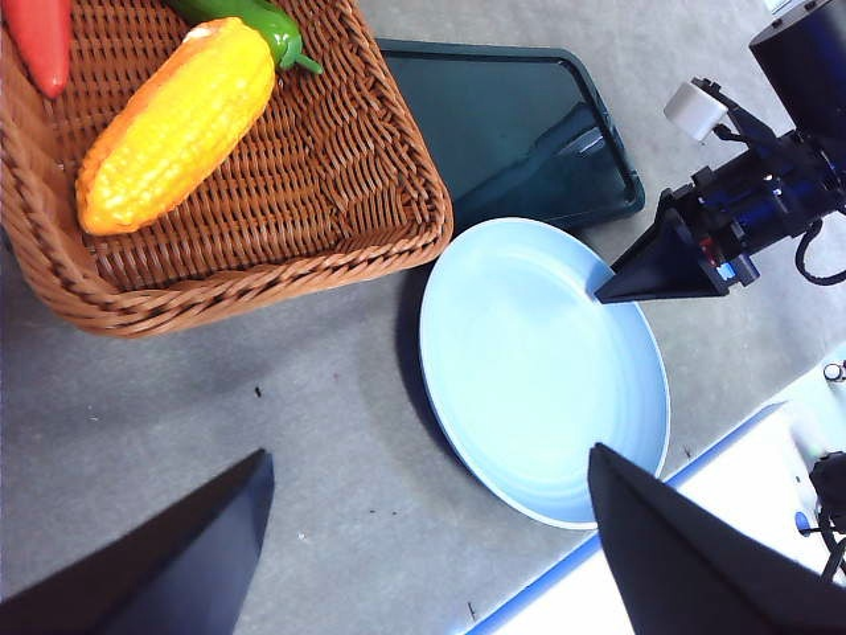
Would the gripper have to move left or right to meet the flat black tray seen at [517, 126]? right
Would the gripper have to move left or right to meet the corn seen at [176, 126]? left
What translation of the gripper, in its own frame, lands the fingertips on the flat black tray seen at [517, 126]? right: 66 mm, up: 47 mm and forward: 397 mm
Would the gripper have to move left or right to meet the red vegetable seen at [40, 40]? left
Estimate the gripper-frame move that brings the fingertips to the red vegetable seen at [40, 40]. left: 178 mm, up: 94 mm and forward: 192 mm
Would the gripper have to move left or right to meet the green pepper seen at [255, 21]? left
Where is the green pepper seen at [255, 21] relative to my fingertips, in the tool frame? left: 95 mm, up: 106 mm and forward: 250 mm
